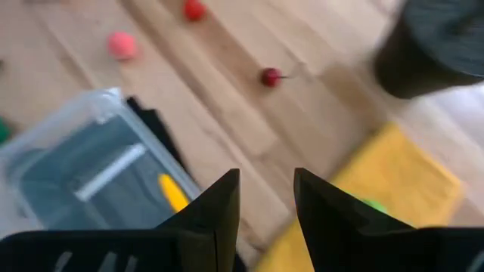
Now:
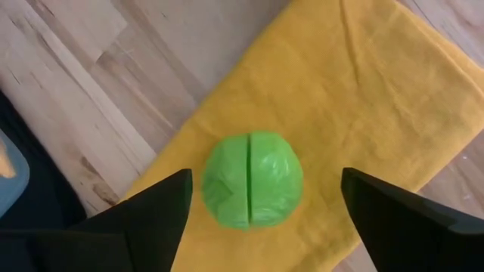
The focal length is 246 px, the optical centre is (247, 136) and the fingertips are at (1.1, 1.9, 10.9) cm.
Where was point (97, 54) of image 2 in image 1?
[258, 153]
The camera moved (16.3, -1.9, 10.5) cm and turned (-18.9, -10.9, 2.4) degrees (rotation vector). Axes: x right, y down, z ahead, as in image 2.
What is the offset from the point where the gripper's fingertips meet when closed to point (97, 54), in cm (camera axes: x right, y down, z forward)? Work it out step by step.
In image 1: (258, 153)
Lens distortion: small
Without the rotation = (258, 153) rotated by (18.9, 10.9, -2.4) degrees = (306, 68)
Disparity in x = 306 - 97 = 209 px
Pixels from centre = 306 - 247 = 59 px
Depth = (focal length * move right - pixels from centre * move ahead) / disparity = (246 * 16.3 - 59 * 10.5) / 209 = (4009.8 - 619.5) / 209 = 3390.3 / 209 = 16.2 cm
Right of the camera ≈ -10.0 cm
Down from the camera ≈ -5.5 cm
From the fingertips = (right, down, depth) - fingertips = (-10.0, -5.5, 16.2) - (1.1, 1.9, 10.9) = (-11.1, -7.4, 5.3) cm
Between the fingers? no
